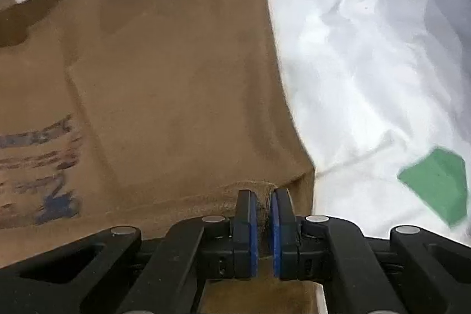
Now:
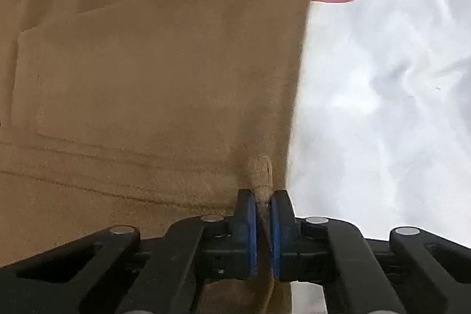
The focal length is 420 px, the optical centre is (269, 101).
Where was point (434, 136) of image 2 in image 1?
[369, 40]
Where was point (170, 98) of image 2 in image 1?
[198, 71]
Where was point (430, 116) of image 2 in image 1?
[364, 27]
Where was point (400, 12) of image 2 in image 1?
out of view
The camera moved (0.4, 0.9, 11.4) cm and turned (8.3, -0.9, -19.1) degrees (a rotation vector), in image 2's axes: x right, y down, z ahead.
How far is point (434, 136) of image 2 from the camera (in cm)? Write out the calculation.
Same point in image 1: (369, 40)
Lens distortion: too large to triangulate
Depth by eye ~ 19.1 cm
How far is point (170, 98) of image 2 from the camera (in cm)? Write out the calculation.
Same point in image 1: (198, 71)
Lens distortion: small
Corrected for the turn = (198, 71) rotated by (-8.3, 0.9, 19.1) degrees = (209, 110)
Shift in x = 209 - 170 = 39 px
Pixels from centre = 209 - 269 = -60 px
Depth = (focal length * move right - pixels from centre * move ahead) / shift = (420 * 0.4 - (-60) * 11.4) / 39 = (168 - (-684)) / 39 = 852 / 39 = 21.8 cm
